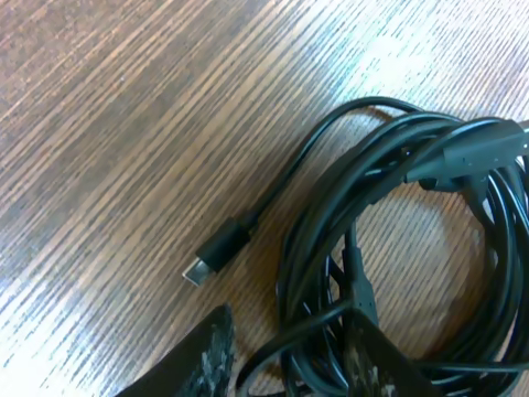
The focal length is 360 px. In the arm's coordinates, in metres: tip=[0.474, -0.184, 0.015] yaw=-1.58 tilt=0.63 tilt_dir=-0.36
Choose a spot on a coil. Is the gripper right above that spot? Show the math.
Coil: pixel (424, 243)
Spot straight below the gripper: (280, 317)
Offset right in the image ~ 0.060 m
Offset up in the image ~ 0.023 m
Image right, in the arm's axes = (cos(yaw), sin(yaw)) = (cos(-1.58), sin(-1.58)) = (-0.009, -1.000)
Image up, in the arm's axes = (-sin(yaw), cos(yaw)) = (1.000, -0.009)
Move = offset right * image right + offset up * image up = 0.060 * (-0.009, -1.000) + 0.023 * (1.000, -0.009) = (0.022, -0.060) m
Goal = tip + move = (0.474, -0.184) + (0.022, -0.060) = (0.496, -0.244) m
Length of the move = sqrt(0.022**2 + (-0.060)**2) = 0.064 m
Lined up (within 0.02 m)? 0.064 >= 0.02, so no
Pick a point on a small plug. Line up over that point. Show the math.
Small plug: pixel (207, 265)
Spot straight below the gripper: (280, 317)
Offset right in the image ~ -0.022 m
Offset up in the image ~ 0.015 m
Image right, in the arm's axes = (cos(yaw), sin(yaw)) = (cos(-1.58), sin(-1.58)) = (-0.009, -1.000)
Image up, in the arm's axes = (-sin(yaw), cos(yaw)) = (1.000, -0.009)
Move = offset right * image right + offset up * image up = -0.022 * (-0.009, -1.000) + 0.015 * (1.000, -0.009) = (0.015, 0.022) m
Goal = tip + move = (0.474, -0.184) + (0.015, 0.022) = (0.489, -0.162) m
Length of the move = sqrt(0.015**2 + 0.022**2) = 0.027 m
Lined up before the move (within 0.02 m)? 0.027 >= 0.02, so no
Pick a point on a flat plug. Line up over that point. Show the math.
Flat plug: pixel (528, 131)
Spot straight below the gripper: (280, 317)
Offset right in the image ~ 0.076 m
Offset up in the image ~ 0.059 m
Image right, in the arm's axes = (cos(yaw), sin(yaw)) = (cos(-1.58), sin(-1.58)) = (-0.009, -1.000)
Image up, in the arm's axes = (-sin(yaw), cos(yaw)) = (1.000, -0.009)
Move = offset right * image right + offset up * image up = 0.076 * (-0.009, -1.000) + 0.059 * (1.000, -0.009) = (0.058, -0.077) m
Goal = tip + move = (0.474, -0.184) + (0.058, -0.077) = (0.532, -0.261) m
Length of the move = sqrt(0.058**2 + (-0.077)**2) = 0.096 m
Lined up before the move (within 0.02 m)? 0.096 >= 0.02, so no
